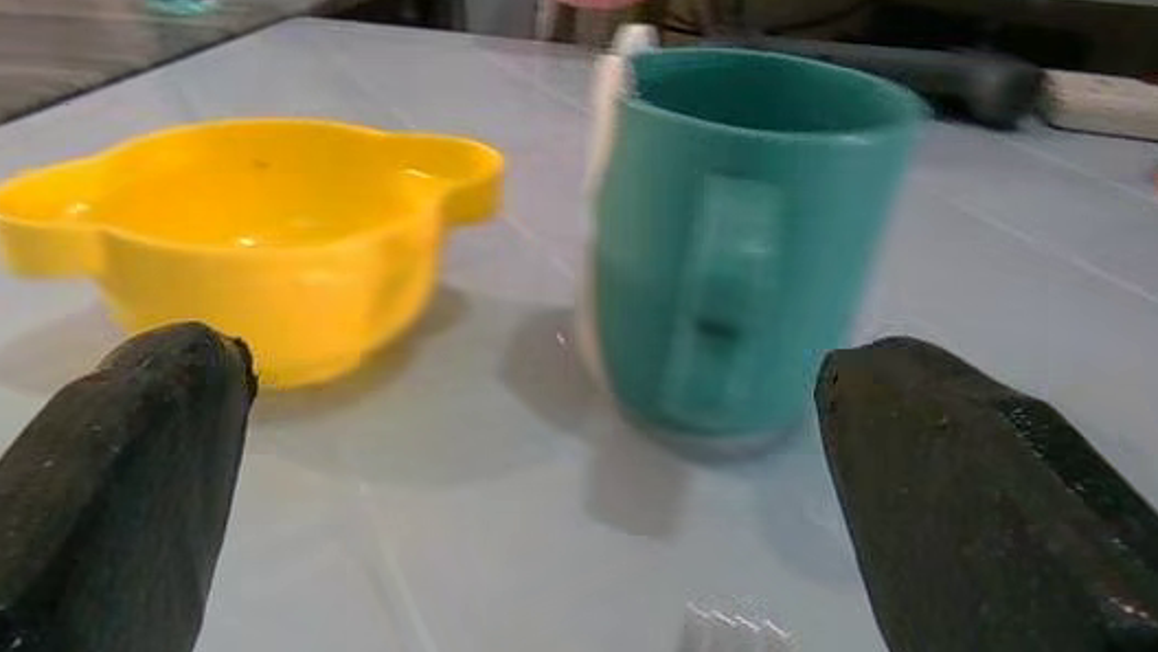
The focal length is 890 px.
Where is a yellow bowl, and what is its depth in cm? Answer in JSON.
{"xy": [284, 200], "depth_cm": 31.2}
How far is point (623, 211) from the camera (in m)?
0.219
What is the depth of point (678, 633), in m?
0.193
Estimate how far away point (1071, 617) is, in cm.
6.1
